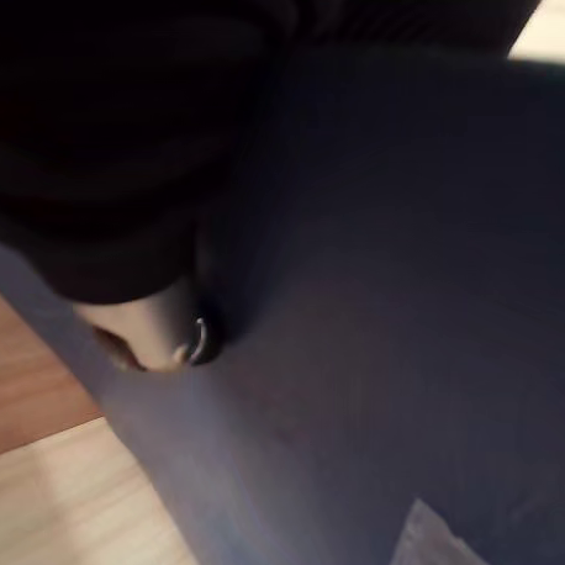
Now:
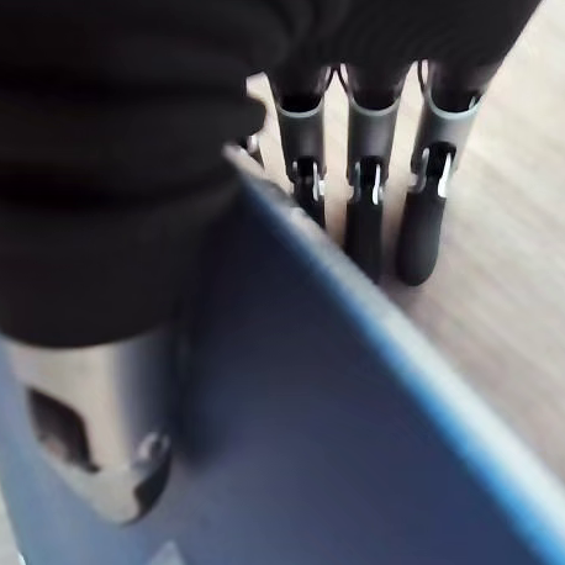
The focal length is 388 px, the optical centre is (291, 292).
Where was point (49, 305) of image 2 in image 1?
on the gripper
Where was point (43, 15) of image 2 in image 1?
on the gripper
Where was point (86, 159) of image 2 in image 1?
on the gripper
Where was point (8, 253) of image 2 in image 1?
on the gripper
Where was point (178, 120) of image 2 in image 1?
on the gripper
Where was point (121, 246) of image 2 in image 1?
on the gripper
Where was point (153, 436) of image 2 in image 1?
on the gripper
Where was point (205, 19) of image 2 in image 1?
on the gripper
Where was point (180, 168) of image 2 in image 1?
on the gripper
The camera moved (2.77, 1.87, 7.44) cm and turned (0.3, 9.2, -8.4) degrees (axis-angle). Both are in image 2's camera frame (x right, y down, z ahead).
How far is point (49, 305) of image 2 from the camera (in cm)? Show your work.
Match in image 1: it moves with the camera, so can't triangulate
Depth: about 7.6 cm
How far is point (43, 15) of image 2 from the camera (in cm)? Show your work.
Match in image 1: it moves with the camera, so can't triangulate
Depth: about 5.0 cm
